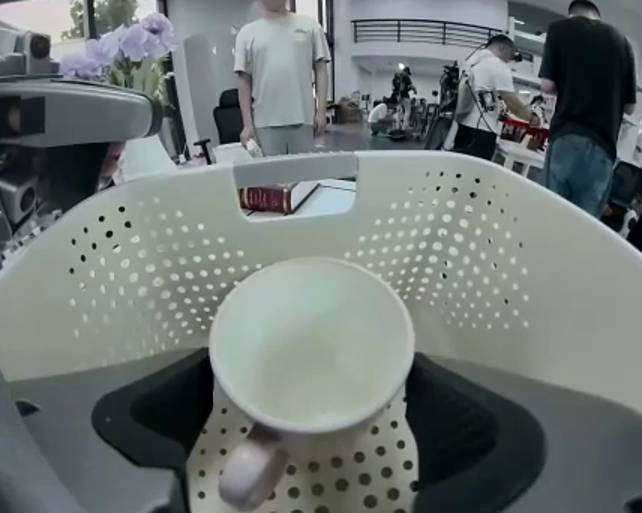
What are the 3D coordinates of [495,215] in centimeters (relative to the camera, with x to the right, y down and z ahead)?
(11.1, -2.5, 12.4)

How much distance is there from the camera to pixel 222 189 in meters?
0.115

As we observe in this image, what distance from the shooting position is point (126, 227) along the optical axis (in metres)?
0.115

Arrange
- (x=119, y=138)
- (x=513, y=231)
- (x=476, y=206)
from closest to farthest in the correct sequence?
(x=119, y=138) → (x=513, y=231) → (x=476, y=206)

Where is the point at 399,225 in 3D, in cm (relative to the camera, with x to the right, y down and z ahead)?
(5.4, -2.1, 15.2)

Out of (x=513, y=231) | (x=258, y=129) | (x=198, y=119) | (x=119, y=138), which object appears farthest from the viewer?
(x=198, y=119)

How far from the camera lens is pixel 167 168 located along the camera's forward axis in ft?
0.829

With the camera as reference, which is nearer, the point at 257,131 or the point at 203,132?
the point at 257,131

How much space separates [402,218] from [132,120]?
0.568ft

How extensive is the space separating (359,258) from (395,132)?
4.645 m

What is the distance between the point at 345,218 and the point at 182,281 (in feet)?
0.387

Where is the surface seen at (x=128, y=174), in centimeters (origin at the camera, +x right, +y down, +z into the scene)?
(-24.7, -10.3, 22.5)

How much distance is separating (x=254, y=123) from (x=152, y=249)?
126.1 centimetres

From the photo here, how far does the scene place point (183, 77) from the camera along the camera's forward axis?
74.87 inches

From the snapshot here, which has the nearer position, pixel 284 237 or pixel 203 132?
pixel 284 237

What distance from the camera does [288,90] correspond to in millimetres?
985

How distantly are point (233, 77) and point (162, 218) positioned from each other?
2.939 m

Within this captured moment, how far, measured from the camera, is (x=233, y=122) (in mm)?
1841

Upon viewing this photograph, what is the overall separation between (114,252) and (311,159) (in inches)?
5.63

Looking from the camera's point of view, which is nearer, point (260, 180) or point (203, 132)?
point (260, 180)

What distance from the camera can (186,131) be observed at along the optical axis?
233.1 centimetres

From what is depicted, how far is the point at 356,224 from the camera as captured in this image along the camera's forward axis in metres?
0.144

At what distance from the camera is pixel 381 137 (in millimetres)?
4162
